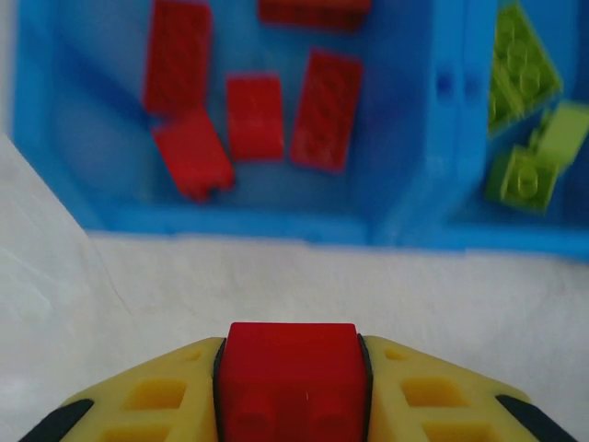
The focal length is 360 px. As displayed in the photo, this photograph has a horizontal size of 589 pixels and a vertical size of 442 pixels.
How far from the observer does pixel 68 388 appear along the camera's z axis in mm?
229

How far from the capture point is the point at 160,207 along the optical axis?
0.581 ft

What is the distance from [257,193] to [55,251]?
132 mm

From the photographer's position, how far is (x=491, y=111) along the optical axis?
0.724 ft

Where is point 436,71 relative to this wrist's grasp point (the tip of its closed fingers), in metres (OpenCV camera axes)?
(0.051, -0.088, 0.034)

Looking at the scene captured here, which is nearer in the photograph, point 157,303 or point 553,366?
point 157,303

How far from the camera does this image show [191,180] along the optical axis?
0.197m

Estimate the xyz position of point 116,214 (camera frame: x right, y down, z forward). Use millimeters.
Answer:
(-83, -4, 173)

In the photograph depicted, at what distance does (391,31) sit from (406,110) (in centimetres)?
5.2

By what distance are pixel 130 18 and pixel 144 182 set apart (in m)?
0.087

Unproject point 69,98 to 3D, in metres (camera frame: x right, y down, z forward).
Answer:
(-0.081, -0.045, 0.132)

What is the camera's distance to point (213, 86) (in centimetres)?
22.7

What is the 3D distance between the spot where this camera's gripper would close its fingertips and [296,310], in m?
0.148

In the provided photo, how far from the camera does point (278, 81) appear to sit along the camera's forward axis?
0.687 feet

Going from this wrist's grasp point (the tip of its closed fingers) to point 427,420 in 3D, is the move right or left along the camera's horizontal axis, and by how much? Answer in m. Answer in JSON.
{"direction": "right", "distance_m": 0.021}

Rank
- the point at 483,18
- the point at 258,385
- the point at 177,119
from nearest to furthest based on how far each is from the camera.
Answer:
the point at 258,385 < the point at 483,18 < the point at 177,119

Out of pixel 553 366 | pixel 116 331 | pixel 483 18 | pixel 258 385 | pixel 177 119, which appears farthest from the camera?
pixel 553 366

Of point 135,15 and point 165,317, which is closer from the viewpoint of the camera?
point 135,15

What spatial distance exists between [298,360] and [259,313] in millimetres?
171

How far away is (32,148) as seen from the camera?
120 mm

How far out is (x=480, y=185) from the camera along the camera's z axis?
0.241 meters

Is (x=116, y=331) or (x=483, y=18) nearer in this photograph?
(x=483, y=18)

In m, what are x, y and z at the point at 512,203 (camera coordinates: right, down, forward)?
(0.140, -0.011, 0.224)

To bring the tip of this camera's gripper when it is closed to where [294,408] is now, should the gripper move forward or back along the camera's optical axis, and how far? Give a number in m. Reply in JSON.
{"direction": "back", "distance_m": 0.024}

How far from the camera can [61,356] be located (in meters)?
0.228
